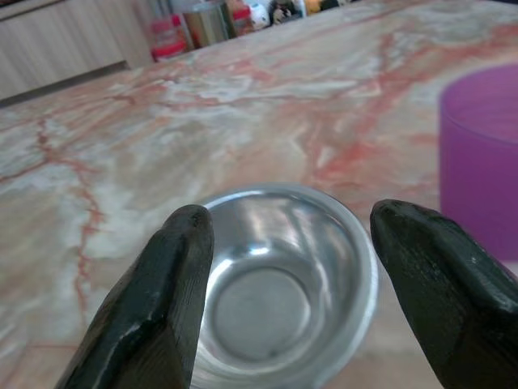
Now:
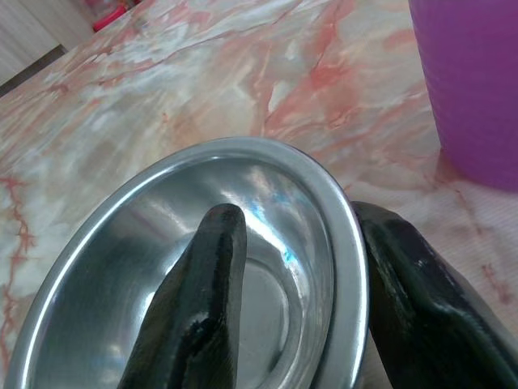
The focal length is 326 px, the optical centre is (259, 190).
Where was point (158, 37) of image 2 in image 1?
[223, 82]
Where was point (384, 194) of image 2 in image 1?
hidden
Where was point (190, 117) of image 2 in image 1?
[251, 154]
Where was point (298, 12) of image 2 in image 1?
[347, 97]
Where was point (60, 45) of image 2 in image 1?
[124, 61]
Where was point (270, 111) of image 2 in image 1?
[319, 166]
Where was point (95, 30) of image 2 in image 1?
[154, 55]
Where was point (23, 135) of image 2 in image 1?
[89, 130]
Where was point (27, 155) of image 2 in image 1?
[94, 147]
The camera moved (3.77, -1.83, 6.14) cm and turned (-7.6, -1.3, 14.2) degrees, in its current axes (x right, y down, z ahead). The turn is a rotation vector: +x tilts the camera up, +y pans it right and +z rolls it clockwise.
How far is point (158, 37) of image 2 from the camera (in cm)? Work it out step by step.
Same point in image 1: (223, 82)
Lens distortion: small
Without the rotation = (223, 82) rotated by (7.6, 1.3, -14.2) degrees = (197, 45)
Disparity in x = 197 − 158 = 39 px
Pixels from centre = 197 − 259 = -62 px
Depth = (focal length × move right − pixels from centre × move ahead) / disparity = (326 × 3.77 − (-62) × 6.14) / 39 = (1229.02 − (-380.68)) / 39 = 1609.7 / 39 = 41.3 cm
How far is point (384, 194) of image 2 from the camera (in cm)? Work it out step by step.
Same point in image 1: hidden, so can't triangulate
Depth ≈ 13.3 cm
